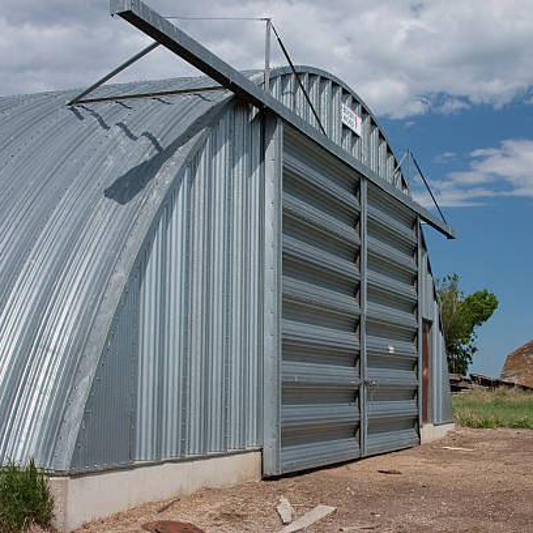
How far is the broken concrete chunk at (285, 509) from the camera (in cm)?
868.4
